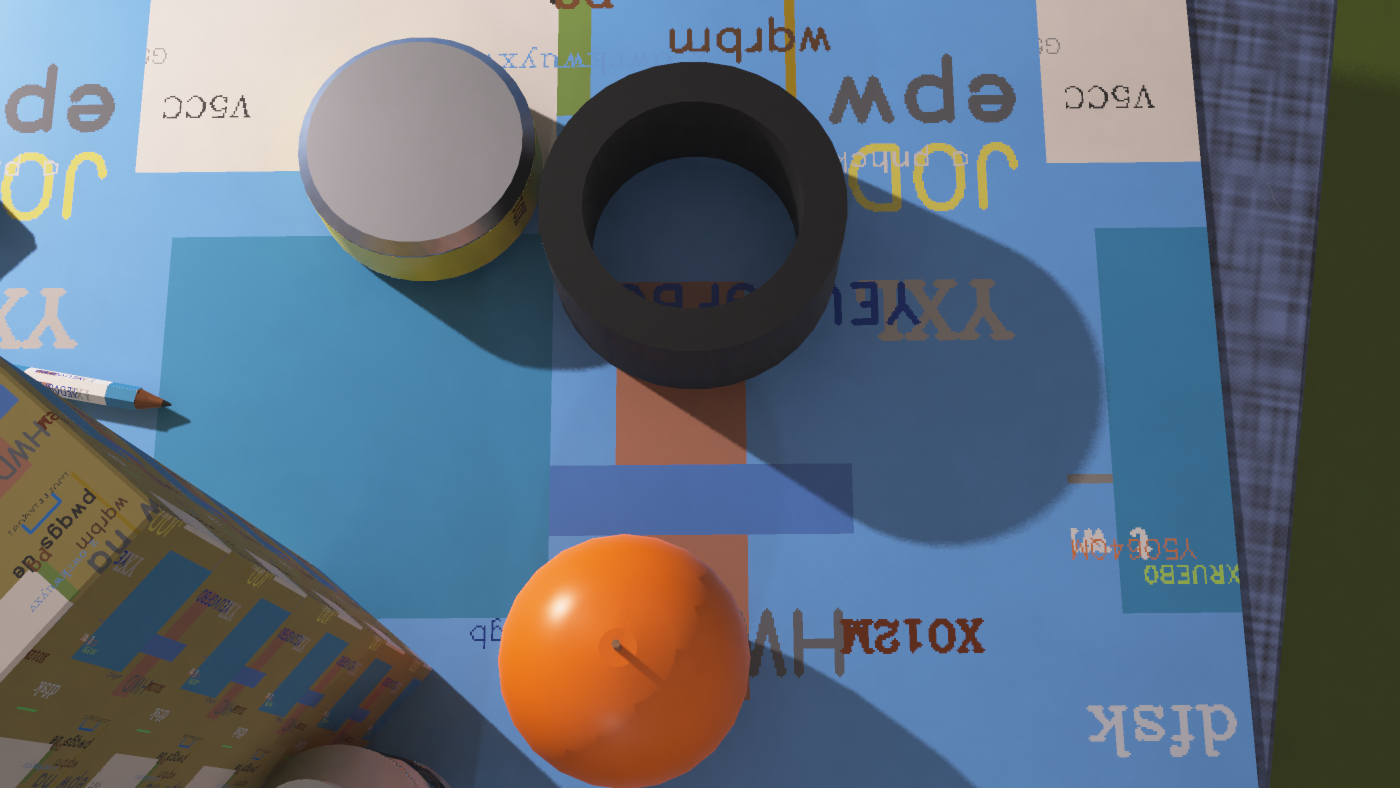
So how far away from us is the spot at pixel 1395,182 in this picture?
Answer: Its depth is about 1410 mm.
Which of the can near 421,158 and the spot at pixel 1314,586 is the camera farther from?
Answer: The spot at pixel 1314,586 is the farther one.
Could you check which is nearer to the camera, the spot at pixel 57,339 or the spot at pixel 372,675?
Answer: The spot at pixel 372,675.
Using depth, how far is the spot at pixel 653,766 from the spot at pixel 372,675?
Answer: About 91 mm, straight-line.
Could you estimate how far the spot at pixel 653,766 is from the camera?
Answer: Depth: 504 mm.
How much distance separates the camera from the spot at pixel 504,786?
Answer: Looks like 558 mm.
